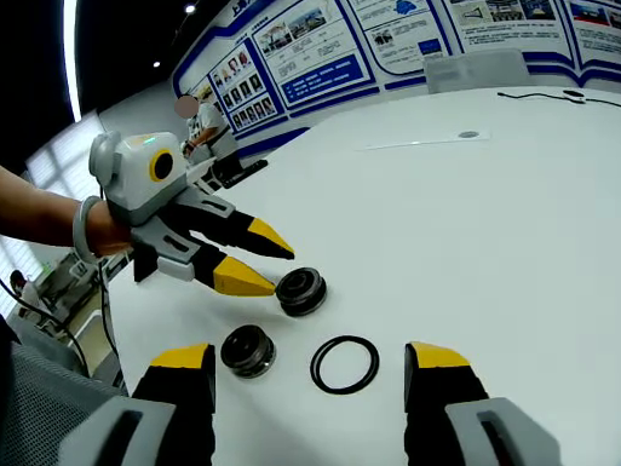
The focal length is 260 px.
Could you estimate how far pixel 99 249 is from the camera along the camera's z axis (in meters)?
0.191

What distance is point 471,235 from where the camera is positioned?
19.7 centimetres

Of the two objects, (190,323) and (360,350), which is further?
(190,323)

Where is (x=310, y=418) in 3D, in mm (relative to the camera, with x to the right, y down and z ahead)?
(0, 114, 128)

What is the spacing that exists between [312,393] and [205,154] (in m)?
2.530

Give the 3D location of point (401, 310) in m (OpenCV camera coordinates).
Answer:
(0.065, 0.056, 0.171)

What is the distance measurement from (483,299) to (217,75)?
387.3cm

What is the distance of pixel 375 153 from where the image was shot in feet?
1.535

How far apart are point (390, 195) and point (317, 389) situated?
0.804 feet

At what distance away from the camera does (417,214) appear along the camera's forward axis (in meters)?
0.257

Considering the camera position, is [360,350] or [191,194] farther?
[191,194]

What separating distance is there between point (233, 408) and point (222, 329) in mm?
90

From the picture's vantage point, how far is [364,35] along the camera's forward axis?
65.38 inches

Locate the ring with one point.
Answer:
[344, 340]

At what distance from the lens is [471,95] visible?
0.643 metres

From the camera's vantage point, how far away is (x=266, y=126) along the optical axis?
10.252 feet

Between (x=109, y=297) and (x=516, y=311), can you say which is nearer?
(x=516, y=311)

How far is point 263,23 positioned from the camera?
79.92 inches
